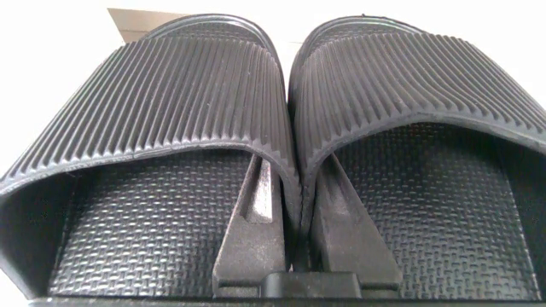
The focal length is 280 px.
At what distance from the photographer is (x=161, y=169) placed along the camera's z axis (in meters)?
0.107

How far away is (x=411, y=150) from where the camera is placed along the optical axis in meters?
0.119

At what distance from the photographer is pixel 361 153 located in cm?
11.8

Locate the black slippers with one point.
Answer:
[290,153]
